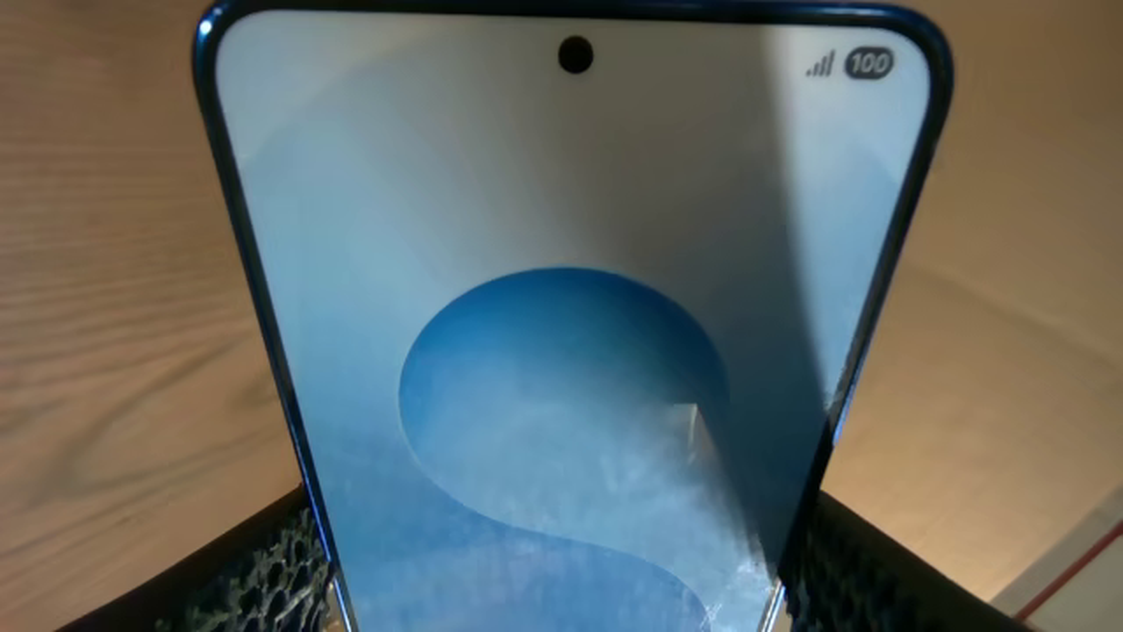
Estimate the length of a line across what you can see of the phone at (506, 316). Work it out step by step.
Actual span ≈ 7.7 cm
Opposite edges: (258, 316), (874, 316)
Apparent span = 874 - 258 = 616 px
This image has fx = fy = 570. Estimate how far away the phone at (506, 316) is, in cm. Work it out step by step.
Distance = focal length * actual span / apparent span = 570 * 7.7 / 616 = 7.1 cm
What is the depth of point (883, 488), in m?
0.878
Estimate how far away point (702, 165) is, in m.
0.063
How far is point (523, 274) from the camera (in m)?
0.070
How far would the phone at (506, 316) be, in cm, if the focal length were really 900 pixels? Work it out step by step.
Distance = focal length * actual span / apparent span = 900 * 7.7 / 616 = 11.2 cm
